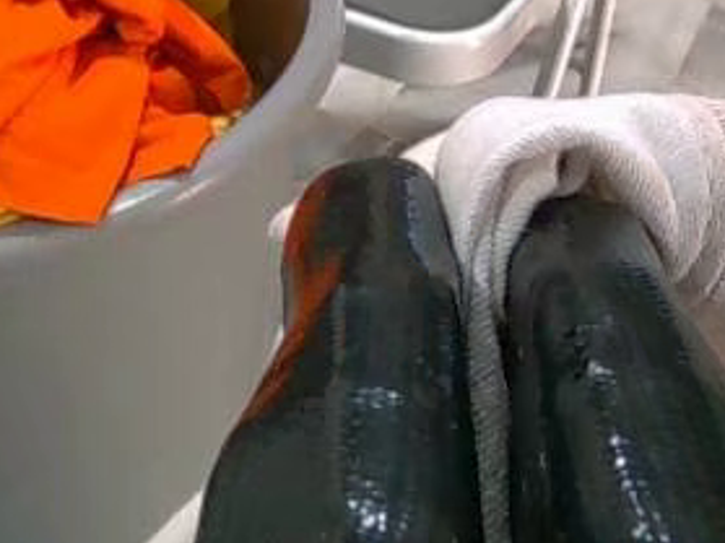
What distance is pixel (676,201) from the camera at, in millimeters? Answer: Its depth is about 91 mm.
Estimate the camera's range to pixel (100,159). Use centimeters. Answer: Looks like 36.4 cm.
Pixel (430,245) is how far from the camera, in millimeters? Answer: 81 mm from the camera.
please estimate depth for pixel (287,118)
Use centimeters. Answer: Depth: 41.1 cm.
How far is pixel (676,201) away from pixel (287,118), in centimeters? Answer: About 32.9 cm, straight-line.
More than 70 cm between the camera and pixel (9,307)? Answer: No.
